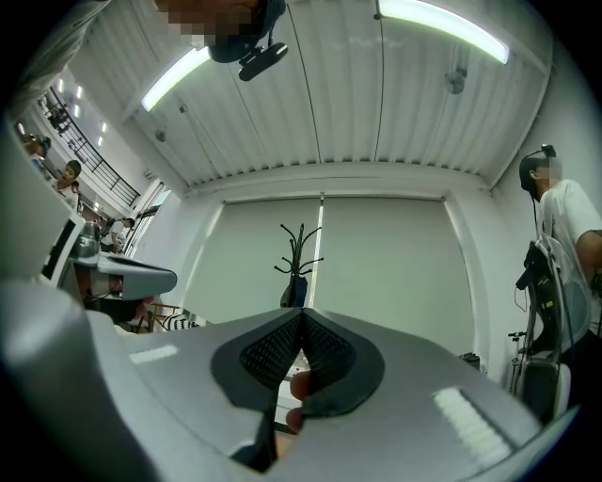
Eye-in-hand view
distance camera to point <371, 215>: 1559 mm
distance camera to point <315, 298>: 1262 mm
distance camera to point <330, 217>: 1663 mm
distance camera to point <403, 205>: 1520 mm
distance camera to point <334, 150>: 1562 mm
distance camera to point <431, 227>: 1307 mm
